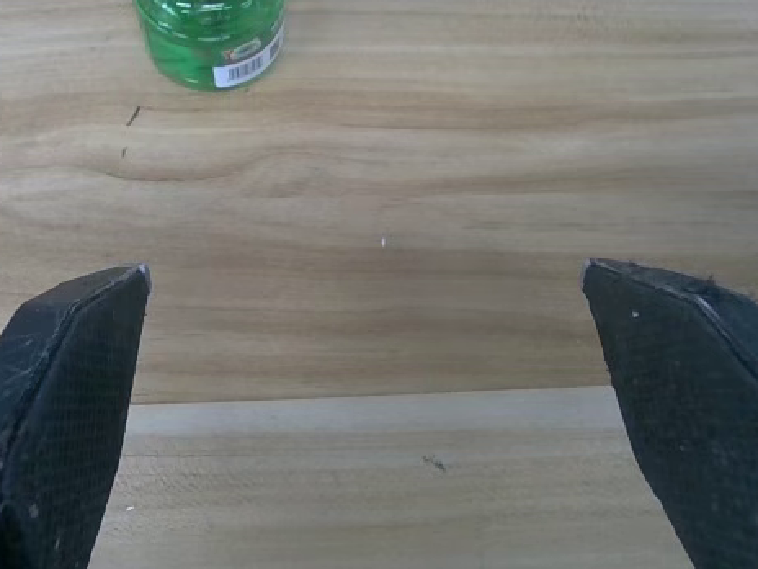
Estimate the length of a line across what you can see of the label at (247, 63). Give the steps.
Real span ≈ 2.4 cm
Edge pixels: (215, 84), (280, 44)
Span in the image = √((280 − 215)² + (84 − 44)²) = 76 px
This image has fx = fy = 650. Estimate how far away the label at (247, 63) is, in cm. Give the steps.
Distance from the camera = focal length × real span ÷ span in the image = 650 × 2.4 ÷ 76 = 20.5 cm
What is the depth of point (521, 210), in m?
0.196
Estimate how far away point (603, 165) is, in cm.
20.3
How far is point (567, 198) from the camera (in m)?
0.198
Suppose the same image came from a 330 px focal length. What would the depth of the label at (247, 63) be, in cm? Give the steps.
Distance from the camera = focal length × real span ÷ span in the image = 330 × 2.4 ÷ 76 = 10.4 cm
